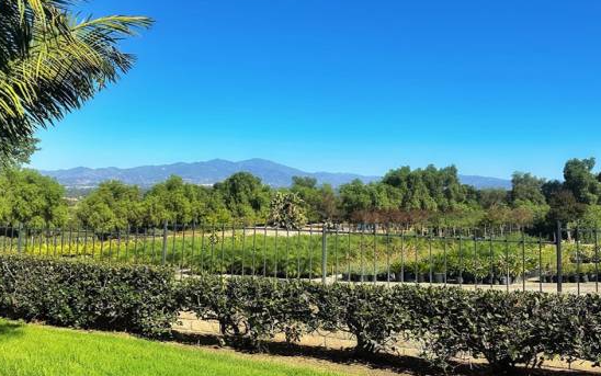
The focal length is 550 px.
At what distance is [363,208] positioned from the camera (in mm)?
42726

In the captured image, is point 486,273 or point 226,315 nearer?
point 226,315

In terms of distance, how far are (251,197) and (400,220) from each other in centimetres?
1133

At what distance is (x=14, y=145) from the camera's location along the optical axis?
19.3 ft

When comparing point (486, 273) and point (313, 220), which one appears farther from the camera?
point (313, 220)

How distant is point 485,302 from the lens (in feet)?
19.5

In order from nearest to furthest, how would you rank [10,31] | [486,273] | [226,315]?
[10,31]
[226,315]
[486,273]

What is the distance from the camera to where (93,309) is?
786 cm

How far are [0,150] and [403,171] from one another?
49957 mm

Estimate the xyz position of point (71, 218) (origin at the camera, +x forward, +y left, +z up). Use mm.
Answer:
(31830, 13487, -1810)

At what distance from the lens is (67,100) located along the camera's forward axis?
582 cm

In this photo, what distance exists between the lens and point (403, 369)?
20.5 feet

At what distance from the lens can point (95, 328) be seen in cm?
800

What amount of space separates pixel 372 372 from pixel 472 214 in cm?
3821

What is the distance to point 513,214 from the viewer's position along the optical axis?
37.8 metres

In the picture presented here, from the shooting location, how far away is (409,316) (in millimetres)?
6196

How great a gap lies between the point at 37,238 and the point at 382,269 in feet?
34.8

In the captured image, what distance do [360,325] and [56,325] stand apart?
15.3 ft

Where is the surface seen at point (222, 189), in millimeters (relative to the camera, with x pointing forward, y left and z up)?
(42905, 6176, -72)

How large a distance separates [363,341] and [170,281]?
2.77m

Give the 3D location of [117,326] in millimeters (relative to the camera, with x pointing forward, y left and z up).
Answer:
(7886, 2633, -1986)

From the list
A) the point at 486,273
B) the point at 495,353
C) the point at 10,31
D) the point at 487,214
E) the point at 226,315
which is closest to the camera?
the point at 10,31

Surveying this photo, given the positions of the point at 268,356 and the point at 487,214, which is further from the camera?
the point at 487,214
